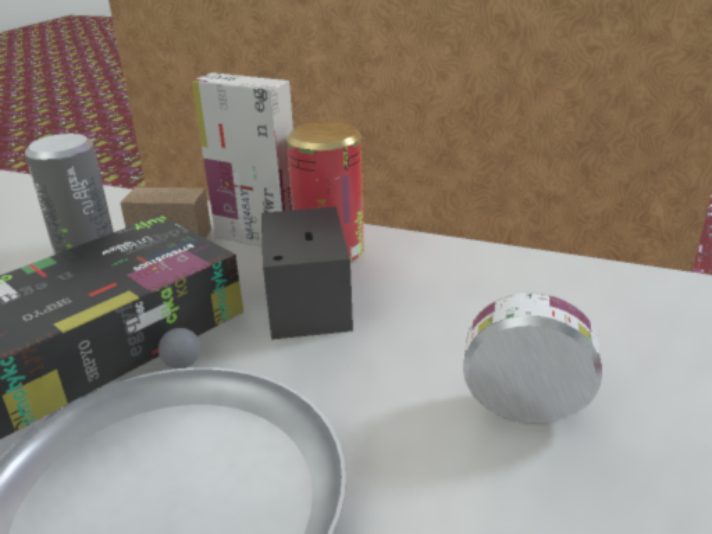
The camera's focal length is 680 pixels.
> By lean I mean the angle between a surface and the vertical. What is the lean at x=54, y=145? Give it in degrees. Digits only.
89
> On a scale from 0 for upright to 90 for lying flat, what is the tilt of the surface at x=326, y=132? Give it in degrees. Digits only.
90
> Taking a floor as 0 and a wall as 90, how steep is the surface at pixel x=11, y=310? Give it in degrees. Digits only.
0
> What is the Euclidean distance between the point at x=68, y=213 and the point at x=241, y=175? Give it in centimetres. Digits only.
15.8
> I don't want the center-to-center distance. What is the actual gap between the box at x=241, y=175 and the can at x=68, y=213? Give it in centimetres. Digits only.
10.1
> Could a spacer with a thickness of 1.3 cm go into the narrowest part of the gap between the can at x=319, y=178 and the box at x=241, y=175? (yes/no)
No.
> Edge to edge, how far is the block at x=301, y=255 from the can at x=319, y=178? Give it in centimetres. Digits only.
0.4
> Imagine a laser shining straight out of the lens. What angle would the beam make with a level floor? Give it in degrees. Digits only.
30
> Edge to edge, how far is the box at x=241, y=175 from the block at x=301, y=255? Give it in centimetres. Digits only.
4.5
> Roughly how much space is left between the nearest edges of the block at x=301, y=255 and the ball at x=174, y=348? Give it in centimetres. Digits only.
5.5
